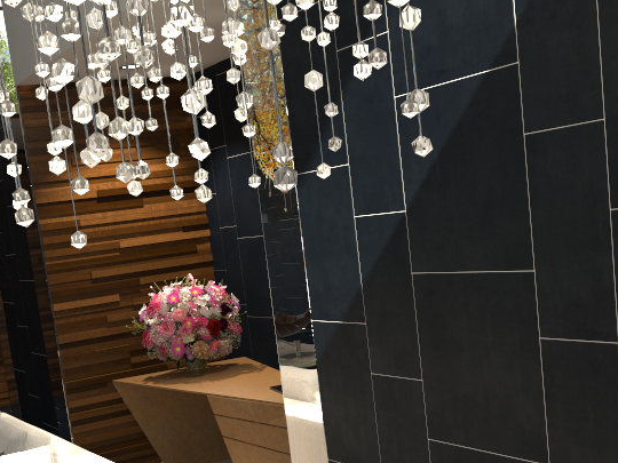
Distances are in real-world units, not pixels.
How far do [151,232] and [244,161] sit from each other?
3.03 feet

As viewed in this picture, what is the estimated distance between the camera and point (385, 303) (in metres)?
3.41

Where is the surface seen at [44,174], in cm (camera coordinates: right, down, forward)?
(-183, -39, 685)

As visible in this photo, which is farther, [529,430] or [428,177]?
[428,177]

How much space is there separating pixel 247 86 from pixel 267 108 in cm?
17

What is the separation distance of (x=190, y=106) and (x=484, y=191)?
1198 millimetres

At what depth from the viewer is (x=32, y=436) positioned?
179 inches

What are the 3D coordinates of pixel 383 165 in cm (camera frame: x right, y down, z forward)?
(24, -21, 333)

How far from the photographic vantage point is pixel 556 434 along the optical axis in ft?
9.08

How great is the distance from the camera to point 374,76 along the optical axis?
333cm

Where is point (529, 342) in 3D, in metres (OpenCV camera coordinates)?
(0.62, 0.32, 2.83)

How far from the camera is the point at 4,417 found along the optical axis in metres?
5.06

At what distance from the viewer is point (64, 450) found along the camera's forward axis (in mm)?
4076

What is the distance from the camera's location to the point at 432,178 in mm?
3132

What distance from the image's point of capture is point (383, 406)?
11.4ft

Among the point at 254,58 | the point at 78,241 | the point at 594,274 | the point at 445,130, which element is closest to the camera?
the point at 78,241

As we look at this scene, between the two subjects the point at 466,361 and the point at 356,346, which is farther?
the point at 356,346

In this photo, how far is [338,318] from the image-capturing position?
3.67 m

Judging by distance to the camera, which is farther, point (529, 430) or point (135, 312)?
point (135, 312)

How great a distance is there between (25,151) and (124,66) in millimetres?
892

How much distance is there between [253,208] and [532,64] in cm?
422

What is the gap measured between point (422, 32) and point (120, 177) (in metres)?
1.28

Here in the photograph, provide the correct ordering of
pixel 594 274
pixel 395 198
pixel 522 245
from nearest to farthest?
pixel 594 274 → pixel 522 245 → pixel 395 198
